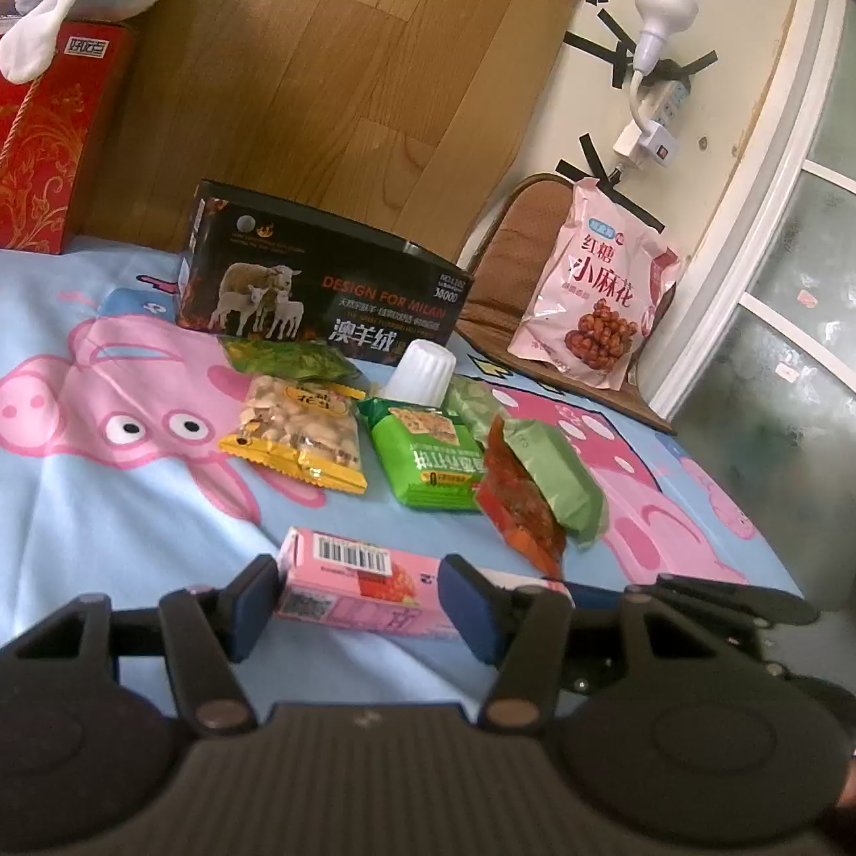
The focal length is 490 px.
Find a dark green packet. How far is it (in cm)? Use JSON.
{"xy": [290, 356], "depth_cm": 26.5}
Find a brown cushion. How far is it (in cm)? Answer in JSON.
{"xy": [520, 264], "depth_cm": 55.6}
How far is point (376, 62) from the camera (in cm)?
36.9
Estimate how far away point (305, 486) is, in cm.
20.9
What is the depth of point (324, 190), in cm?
45.8
